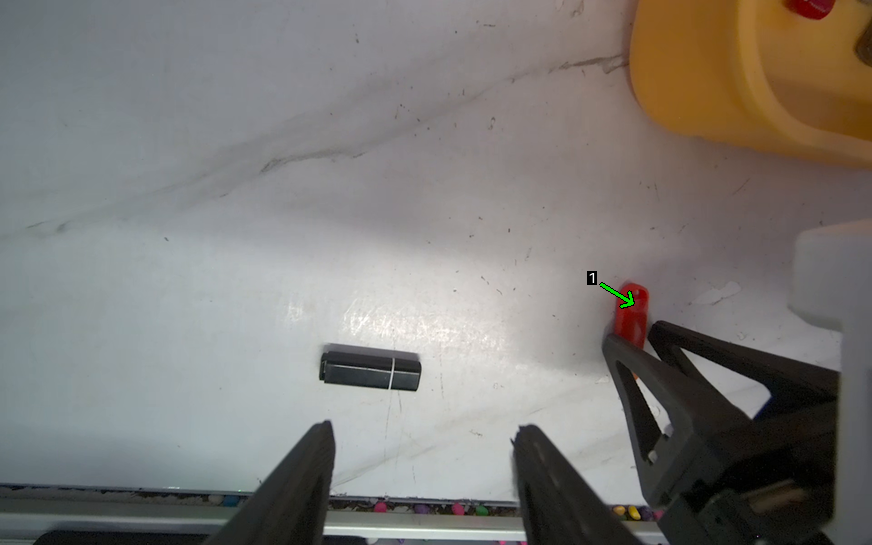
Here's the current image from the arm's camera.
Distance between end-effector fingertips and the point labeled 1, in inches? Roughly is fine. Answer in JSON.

{"estimate_in": 6}

